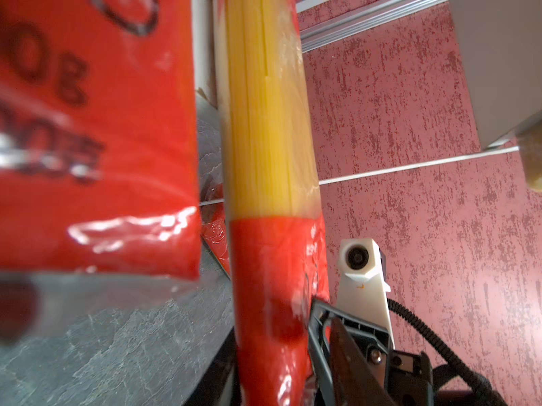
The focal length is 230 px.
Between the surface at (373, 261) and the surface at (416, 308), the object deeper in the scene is the surface at (416, 308).
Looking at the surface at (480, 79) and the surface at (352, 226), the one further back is the surface at (352, 226).
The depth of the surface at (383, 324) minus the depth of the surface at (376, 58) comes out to -13 inches.
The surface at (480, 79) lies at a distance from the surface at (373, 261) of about 7 inches.
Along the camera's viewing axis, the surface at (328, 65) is 22 inches out.
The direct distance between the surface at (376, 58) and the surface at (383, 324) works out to 22 inches.
